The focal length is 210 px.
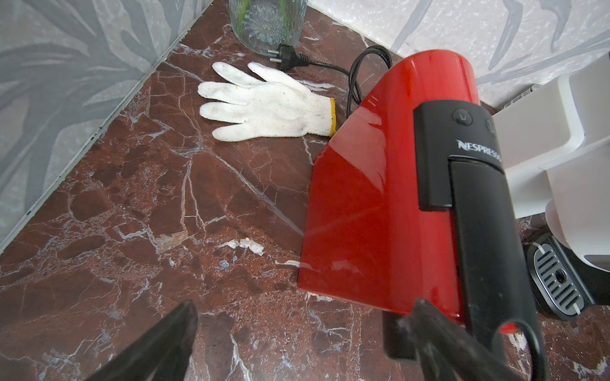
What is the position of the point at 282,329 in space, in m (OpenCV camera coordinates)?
(-0.024, 0.153, 0.249)

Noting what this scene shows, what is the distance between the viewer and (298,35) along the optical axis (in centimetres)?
37.7

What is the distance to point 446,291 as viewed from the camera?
0.10 m

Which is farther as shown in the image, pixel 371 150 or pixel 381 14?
pixel 381 14

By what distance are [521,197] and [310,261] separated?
0.892 ft

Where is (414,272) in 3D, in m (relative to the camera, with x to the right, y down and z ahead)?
(0.061, 0.043, 0.117)

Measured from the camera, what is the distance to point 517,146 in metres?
0.24

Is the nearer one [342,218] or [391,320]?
[391,320]

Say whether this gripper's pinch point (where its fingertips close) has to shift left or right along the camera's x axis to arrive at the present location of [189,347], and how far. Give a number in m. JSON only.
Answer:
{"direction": "left", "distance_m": 0.048}

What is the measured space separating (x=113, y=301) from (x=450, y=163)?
0.32 metres

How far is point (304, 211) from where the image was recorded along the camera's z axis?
0.992 feet

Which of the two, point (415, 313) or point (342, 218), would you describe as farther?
point (342, 218)

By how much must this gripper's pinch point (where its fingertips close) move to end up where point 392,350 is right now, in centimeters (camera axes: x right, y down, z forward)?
(5.1, 3.6, 2.7)

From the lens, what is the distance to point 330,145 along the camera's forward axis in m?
0.28

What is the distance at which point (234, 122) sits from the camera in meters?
0.31

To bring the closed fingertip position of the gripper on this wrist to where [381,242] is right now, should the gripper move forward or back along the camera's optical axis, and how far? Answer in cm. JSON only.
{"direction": "forward", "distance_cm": 4.8}

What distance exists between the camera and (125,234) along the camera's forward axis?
0.24 m

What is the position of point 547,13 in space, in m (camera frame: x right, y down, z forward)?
(0.439, -0.298, 0.385)

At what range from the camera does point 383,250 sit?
0.456ft

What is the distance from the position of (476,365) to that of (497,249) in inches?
2.67

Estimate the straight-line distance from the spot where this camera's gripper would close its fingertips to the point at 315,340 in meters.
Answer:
0.20

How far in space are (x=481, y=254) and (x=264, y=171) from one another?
9.93 inches

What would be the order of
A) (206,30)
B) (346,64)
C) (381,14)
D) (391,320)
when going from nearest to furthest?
(391,320), (206,30), (346,64), (381,14)

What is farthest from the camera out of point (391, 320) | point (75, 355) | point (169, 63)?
point (169, 63)

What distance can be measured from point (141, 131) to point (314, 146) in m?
0.24

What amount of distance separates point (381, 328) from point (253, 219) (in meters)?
0.21

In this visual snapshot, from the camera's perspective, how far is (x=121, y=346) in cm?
20.9
